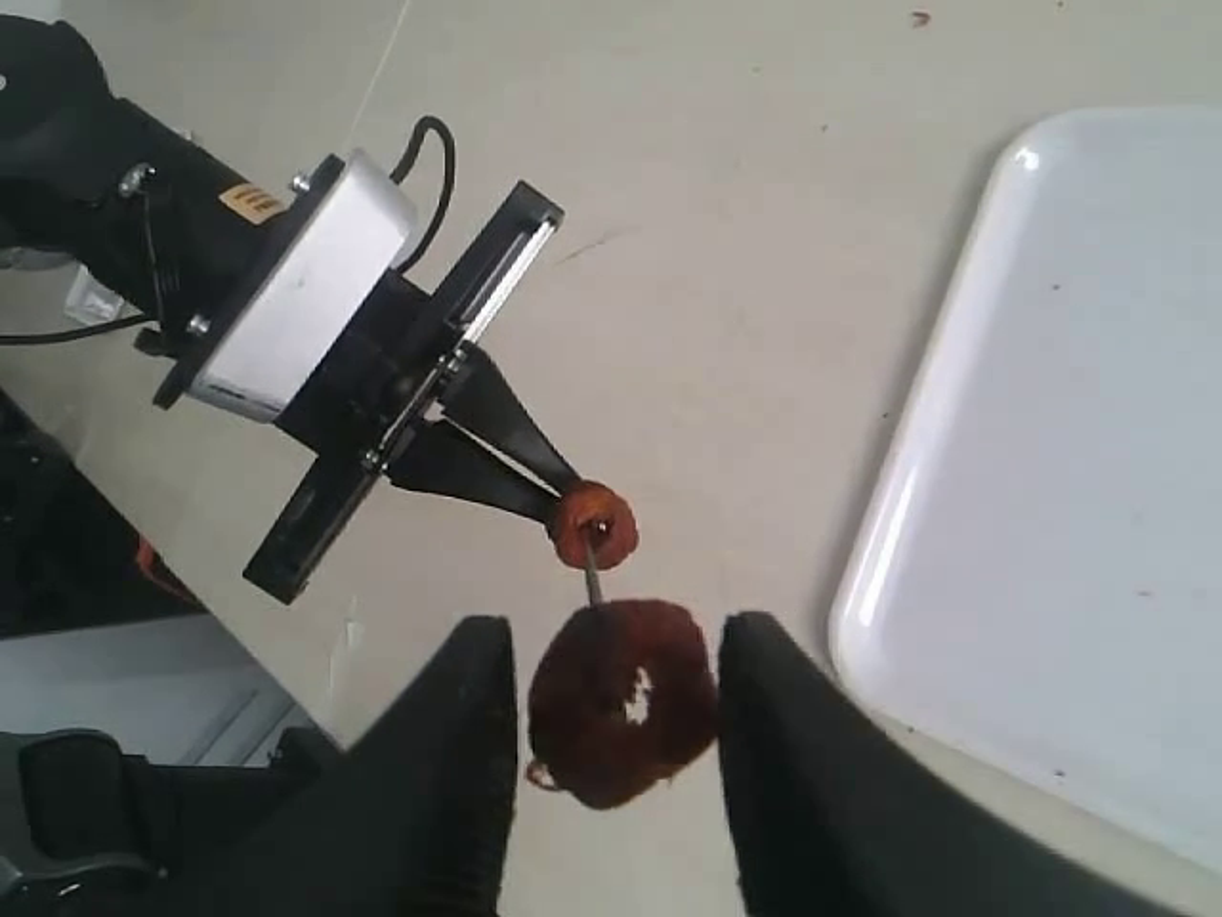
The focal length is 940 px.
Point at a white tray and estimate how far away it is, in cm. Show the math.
Location: (1028, 610)
Opposite edges: (1027, 134), (1027, 780)
Size in pixels = 780 − 134 = 646 px
Physical size ≈ 26.4 cm
Depth = focal length × physical size / size in pixels = 940 × 26.4 / 646 = 38.4 cm
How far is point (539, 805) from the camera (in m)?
0.47
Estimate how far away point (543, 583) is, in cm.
52.0
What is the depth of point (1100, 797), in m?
0.32
